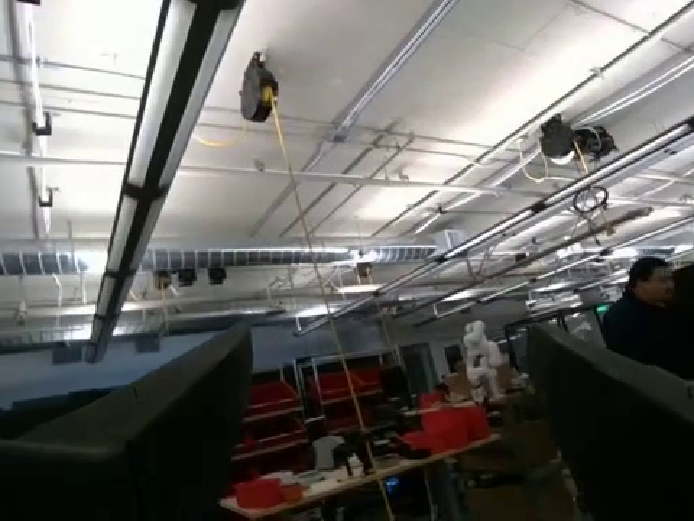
[request] Depth-wise, which is further back, the spot at pixel (493,475) or the spot at pixel (438,345)?
[reply] Of the spot at pixel (493,475) and the spot at pixel (438,345), the camera is farther from the spot at pixel (438,345).
[request] Depth-wise, which is further back, the spot at pixel (301,403) or the spot at pixel (487,36)?
[reply] Of the spot at pixel (301,403) and the spot at pixel (487,36), the camera is farther from the spot at pixel (301,403).
[request] Depth-wise, which is further back, the spot at pixel (503,251) or the spot at pixel (496,430)?
[reply] Of the spot at pixel (503,251) and the spot at pixel (496,430), the camera is farther from the spot at pixel (503,251).
[request] What's the depth to the spot at pixel (132,230)? Roughly is fine.
[reply] The camera's distance to the spot at pixel (132,230) comes out to 8 ft.
